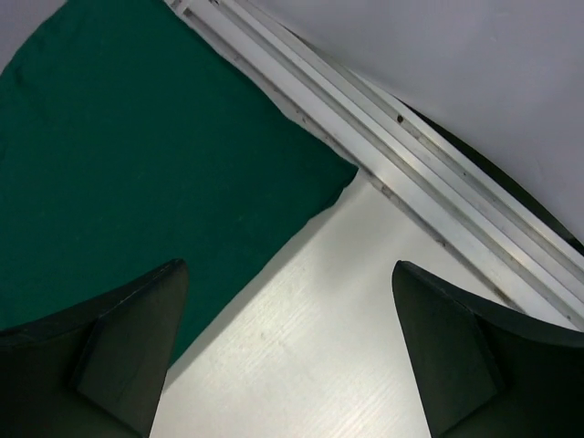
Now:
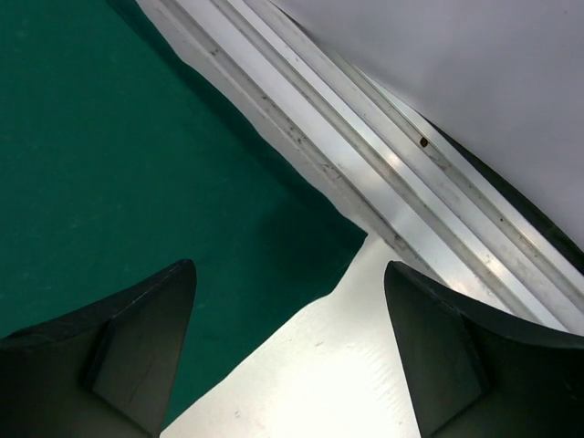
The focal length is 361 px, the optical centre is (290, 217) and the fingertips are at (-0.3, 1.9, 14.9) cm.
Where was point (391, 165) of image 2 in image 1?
[377, 134]
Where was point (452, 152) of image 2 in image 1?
[422, 125]
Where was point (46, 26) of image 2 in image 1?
[123, 35]
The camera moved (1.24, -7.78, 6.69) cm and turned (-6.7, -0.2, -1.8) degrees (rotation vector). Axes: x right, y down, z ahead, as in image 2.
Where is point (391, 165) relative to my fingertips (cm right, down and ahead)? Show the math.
In image 1: (377, 134)
Lens distortion: small
Without the rotation = (377, 134) rotated by (6.7, 0.2, 1.8) degrees = (385, 91)
Disparity in y = 91 - 165 = -74 px
Pixels from centre = 91 - 217 = -126 px
Depth = (focal length × move down - pixels from centre × move ahead) / disparity = (361 × (-7.78) - (-126) × 6.69) / (-74) = (-2808.58 - (-842.94)) / (-74) = -1965.64 / (-74) = 26.6 cm
Right of the camera = (x - centre x) × depth / focal length = (391 - 290) × 26.6 / 361 = 7.4 cm
Down from the camera = (y - centre y) × depth / focal length = (165 - 217) × 26.6 / 361 = -3.8 cm
Offset = (right, down, depth) - fingertips = (7.4, -3.8, 26.6) - (-0.3, 1.9, 14.9) = (7.7, -5.7, 11.7) cm
Between the fingers? no
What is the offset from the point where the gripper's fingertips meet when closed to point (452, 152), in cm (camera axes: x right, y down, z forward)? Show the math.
In image 1: (422, 125)
Lens distortion: small
Without the rotation = (422, 125) rotated by (6.7, 0.2, 1.8) degrees = (432, 83)
Disparity in y = 83 - 152 = -69 px
Pixels from centre = 83 - 217 = -134 px
Depth = (focal length × move down - pixels from centre × move ahead) / disparity = (361 × (-7.78) - (-134) × 6.69) / (-69) = (-2808.58 - (-896.46)) / (-69) = -1912.12 / (-69) = 27.7 cm
Right of the camera ≈ 12.6 cm
Down from the camera ≈ -5.0 cm
Offset = (right, down, depth) - fingertips = (12.6, -5.0, 27.7) - (-0.3, 1.9, 14.9) = (12.9, -6.9, 12.8) cm
Between the fingers? no
